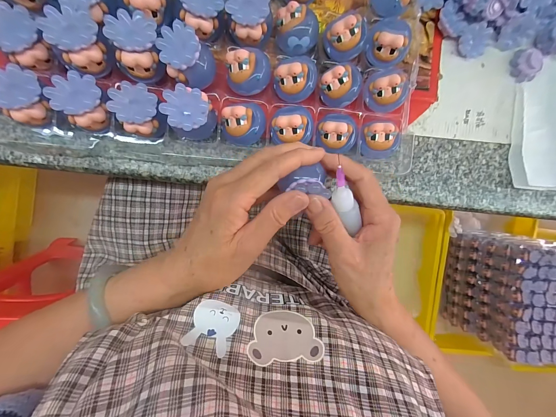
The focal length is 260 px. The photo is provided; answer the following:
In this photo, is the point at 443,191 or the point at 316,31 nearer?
the point at 316,31

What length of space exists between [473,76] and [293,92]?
0.234m

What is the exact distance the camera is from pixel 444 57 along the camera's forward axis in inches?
11.94

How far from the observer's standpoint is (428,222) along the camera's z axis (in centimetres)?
109.1

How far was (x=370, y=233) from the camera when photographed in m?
0.204

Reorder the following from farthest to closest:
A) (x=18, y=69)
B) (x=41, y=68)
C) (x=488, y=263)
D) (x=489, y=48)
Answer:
(x=488, y=263) > (x=489, y=48) > (x=41, y=68) > (x=18, y=69)

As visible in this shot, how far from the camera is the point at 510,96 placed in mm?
317

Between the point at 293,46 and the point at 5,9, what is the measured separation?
0.748 feet

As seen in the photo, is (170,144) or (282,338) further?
(170,144)

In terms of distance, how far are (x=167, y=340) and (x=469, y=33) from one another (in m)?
0.410

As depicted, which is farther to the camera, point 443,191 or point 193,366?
point 443,191

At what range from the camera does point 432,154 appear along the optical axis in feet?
1.014

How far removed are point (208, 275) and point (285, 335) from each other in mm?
70

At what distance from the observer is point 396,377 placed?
17.5 centimetres

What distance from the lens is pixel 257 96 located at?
0.256 metres

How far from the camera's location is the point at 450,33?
0.946 ft

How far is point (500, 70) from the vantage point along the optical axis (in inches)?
12.39

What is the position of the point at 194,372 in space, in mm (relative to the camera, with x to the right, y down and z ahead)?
(-44, 86, 137)

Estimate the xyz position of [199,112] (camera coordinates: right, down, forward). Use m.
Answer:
(-0.065, -0.079, 0.215)

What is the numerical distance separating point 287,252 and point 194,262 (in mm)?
212

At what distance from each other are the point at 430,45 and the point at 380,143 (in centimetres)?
14.7

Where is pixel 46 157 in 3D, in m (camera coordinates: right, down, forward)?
(-0.222, -0.049, 0.249)

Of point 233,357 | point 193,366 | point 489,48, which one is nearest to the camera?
point 193,366
